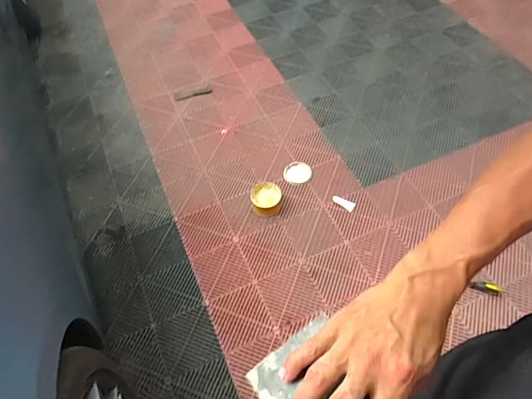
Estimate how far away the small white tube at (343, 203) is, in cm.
164.5
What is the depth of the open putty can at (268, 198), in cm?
164.6
